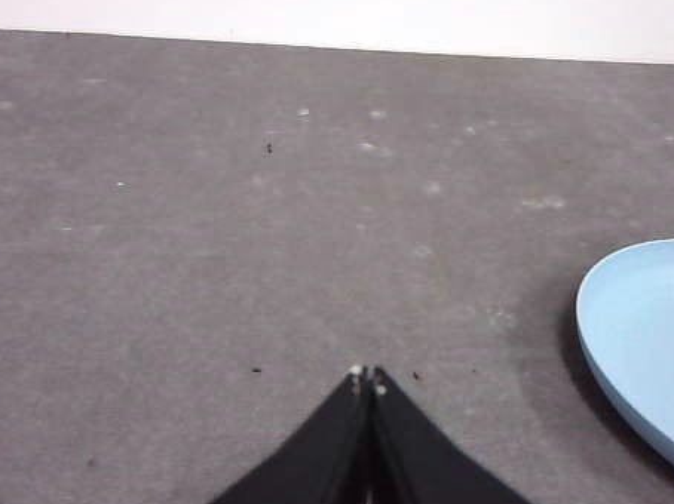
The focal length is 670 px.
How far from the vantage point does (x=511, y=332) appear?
0.340m

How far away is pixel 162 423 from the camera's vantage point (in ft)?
0.907

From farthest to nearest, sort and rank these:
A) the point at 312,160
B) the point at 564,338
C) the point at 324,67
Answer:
1. the point at 324,67
2. the point at 312,160
3. the point at 564,338

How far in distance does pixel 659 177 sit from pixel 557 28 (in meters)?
0.310

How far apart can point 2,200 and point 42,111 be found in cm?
14.8

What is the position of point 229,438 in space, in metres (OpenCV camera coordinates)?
(-0.043, 0.074, 0.271)

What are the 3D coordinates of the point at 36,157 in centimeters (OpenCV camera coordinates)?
(-20.4, -6.4, 47.2)

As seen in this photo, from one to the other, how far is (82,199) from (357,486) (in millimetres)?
364

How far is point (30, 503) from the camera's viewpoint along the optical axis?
0.243 m

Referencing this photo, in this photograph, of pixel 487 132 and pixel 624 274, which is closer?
pixel 624 274

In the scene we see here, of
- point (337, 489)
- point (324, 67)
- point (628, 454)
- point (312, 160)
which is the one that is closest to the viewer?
point (337, 489)

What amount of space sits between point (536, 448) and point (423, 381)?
5.7 centimetres

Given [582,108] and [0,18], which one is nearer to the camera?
[582,108]

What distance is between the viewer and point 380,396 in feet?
0.378

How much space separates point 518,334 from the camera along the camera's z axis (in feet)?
1.111

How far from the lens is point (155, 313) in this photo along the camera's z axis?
33.5 centimetres

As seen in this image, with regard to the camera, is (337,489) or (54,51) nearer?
(337,489)

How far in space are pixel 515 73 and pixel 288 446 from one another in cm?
68.8

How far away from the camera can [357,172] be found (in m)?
0.487

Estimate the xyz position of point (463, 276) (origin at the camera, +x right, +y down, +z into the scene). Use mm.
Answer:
(72, 14, 381)

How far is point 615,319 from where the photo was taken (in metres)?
0.341

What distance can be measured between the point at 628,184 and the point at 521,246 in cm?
14.6

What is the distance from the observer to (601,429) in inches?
11.29
